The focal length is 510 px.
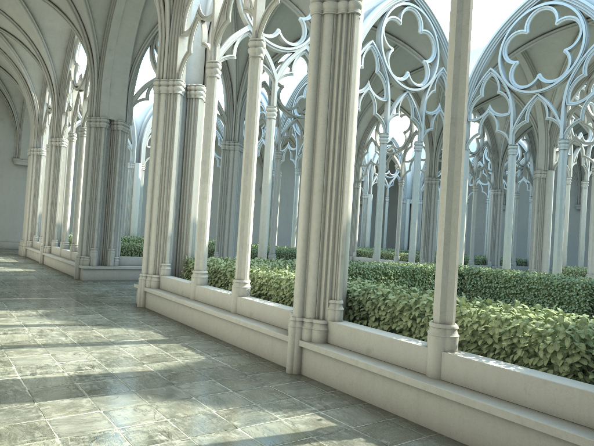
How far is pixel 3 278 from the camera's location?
39.4ft

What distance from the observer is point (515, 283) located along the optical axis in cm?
1155

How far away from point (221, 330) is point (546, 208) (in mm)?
13729

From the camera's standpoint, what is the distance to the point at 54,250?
16.0 metres

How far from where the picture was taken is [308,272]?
5430 mm

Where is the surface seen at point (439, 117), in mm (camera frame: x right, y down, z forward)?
(5557, -4131, 20073)

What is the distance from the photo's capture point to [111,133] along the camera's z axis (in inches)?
517

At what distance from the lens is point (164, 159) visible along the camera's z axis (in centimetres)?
915

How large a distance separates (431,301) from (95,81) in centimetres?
1107

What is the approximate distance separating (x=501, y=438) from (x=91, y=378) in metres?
3.54

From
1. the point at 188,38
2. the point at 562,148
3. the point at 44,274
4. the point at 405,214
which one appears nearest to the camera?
the point at 188,38

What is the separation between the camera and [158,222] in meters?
9.13

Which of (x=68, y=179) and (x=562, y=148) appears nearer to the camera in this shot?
(x=562, y=148)

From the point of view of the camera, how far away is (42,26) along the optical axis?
15346 millimetres

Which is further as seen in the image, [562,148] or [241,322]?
[562,148]

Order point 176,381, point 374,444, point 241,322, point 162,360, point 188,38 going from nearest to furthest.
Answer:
point 374,444, point 176,381, point 162,360, point 241,322, point 188,38

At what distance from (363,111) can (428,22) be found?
4.95 meters

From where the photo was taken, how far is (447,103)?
4.30 m

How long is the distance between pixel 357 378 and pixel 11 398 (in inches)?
114

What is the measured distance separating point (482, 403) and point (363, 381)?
125cm

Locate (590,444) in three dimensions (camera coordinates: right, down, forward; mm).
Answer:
(1740, 1311, 3047)

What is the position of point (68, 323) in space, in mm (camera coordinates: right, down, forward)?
(-3238, 1420, 7298)

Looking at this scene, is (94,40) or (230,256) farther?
(230,256)
